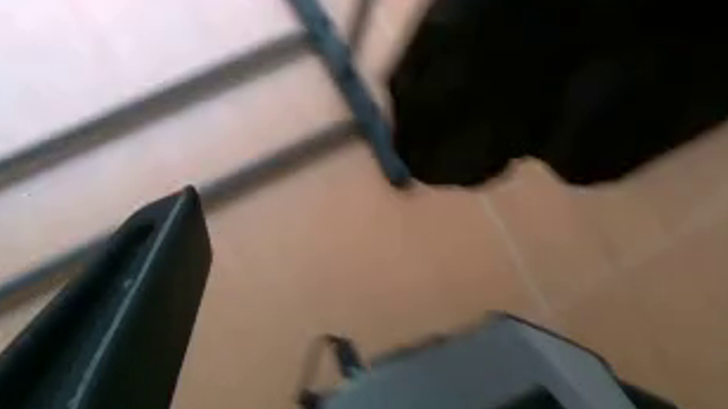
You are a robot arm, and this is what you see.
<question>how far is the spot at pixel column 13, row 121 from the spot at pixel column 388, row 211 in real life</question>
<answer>My estimate is 0.55 m.</answer>
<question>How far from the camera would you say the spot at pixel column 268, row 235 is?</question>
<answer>It's 1.17 m away.</answer>
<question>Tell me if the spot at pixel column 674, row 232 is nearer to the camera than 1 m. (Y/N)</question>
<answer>N</answer>
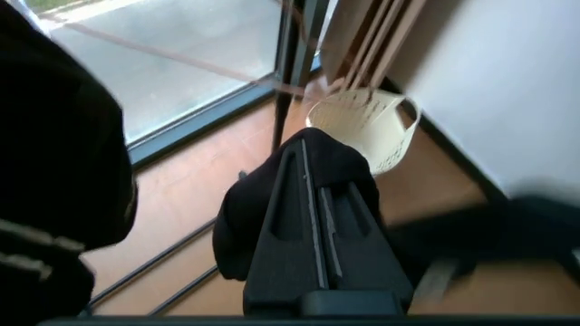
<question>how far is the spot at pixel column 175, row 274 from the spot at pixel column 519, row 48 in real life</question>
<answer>My estimate is 1.53 m.</answer>
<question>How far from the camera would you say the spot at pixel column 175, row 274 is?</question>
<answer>It's 1.12 m away.</answer>
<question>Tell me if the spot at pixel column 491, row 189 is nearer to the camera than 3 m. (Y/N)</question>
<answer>Y</answer>
